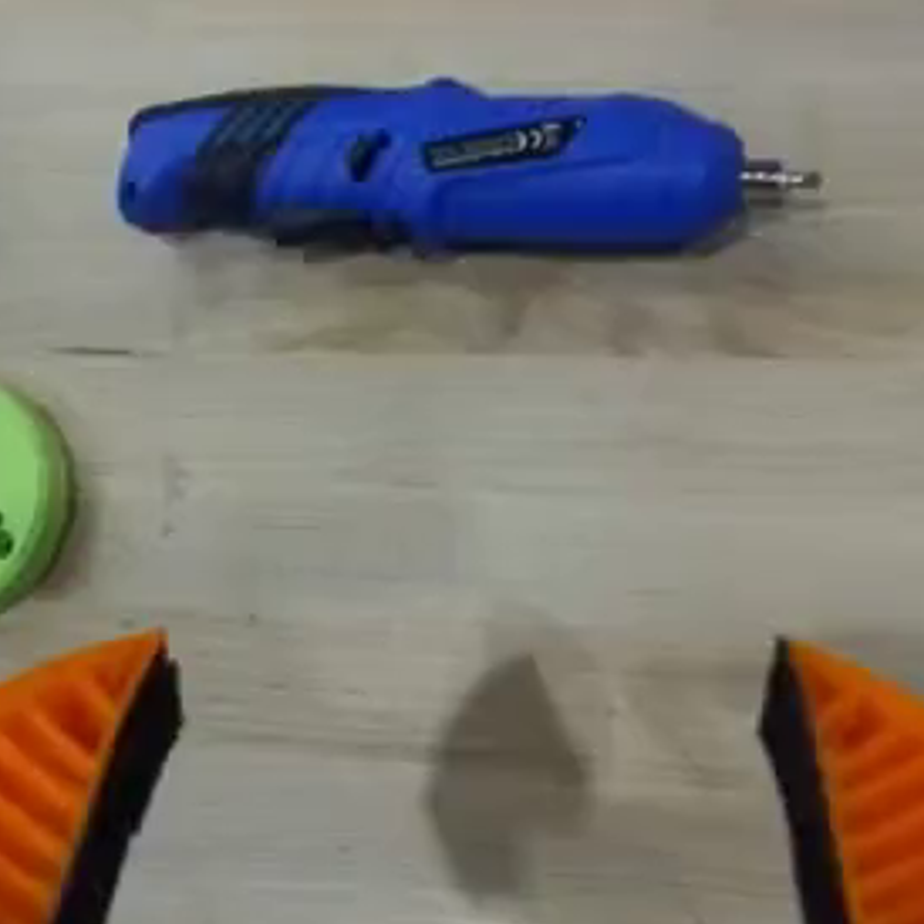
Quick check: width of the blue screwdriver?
2.0 inches
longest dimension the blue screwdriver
8.9 inches
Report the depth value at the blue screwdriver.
15.1 inches
